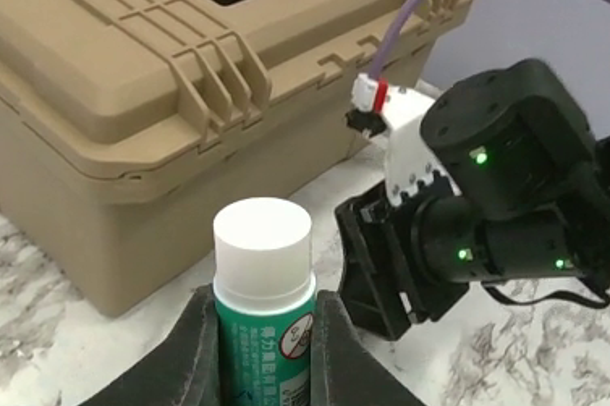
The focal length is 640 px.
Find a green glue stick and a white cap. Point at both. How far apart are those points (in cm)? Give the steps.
Green glue stick: at (262, 285), depth ≈ 11.3 cm
White cap: at (262, 233), depth ≈ 11.2 cm
Gap across the image ≈ 0.9 cm
Depth gap = 11.3 - 11.2 = 0.1 cm
Total distance = √(gap across the image² + depth gap²) = √(0.9² + 0.1²) = 0.9 cm
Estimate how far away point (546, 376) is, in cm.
54.1
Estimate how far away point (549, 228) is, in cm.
33.6
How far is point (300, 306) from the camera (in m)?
0.12
